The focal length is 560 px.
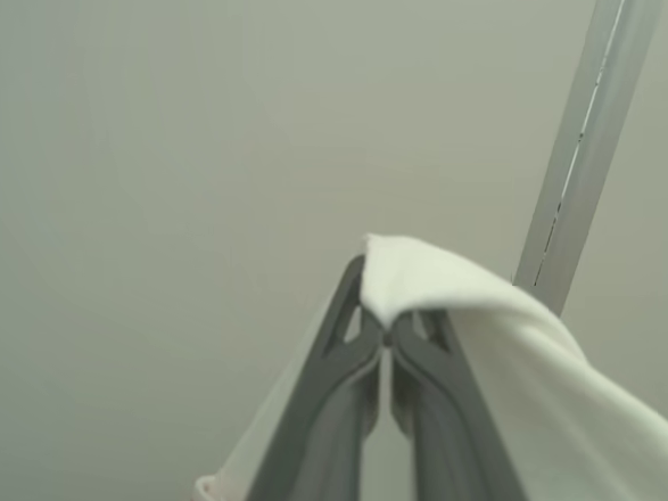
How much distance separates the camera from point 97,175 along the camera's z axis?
1.746ft

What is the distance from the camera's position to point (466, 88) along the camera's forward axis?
550mm

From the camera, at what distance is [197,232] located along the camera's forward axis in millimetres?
560

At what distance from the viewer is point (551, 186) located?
22.98 inches

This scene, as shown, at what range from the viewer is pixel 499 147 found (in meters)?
0.572

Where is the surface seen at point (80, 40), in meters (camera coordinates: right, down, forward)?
(-0.223, -0.185, 0.496)

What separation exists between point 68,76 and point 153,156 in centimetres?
9.8

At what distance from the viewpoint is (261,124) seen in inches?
21.18

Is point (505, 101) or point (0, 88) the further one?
point (505, 101)

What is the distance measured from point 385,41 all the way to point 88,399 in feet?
1.555

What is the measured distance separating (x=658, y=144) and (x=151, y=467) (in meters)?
0.659

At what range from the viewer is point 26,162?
20.47 inches

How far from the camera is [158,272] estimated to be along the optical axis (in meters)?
0.566

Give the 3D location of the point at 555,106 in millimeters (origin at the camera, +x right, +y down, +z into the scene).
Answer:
(232, -150, 565)

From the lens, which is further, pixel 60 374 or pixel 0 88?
pixel 60 374

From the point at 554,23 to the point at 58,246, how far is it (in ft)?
1.753

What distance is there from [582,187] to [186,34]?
428 mm

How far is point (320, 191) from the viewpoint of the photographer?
56.4 cm

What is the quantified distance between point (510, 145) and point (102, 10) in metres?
0.408

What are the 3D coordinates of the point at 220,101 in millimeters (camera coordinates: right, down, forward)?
(-106, -140, 527)

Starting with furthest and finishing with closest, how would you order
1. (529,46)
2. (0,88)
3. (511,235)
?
(511,235) → (529,46) → (0,88)

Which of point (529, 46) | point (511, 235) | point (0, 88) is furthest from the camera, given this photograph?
point (511, 235)

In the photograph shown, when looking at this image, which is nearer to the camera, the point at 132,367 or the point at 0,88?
the point at 0,88
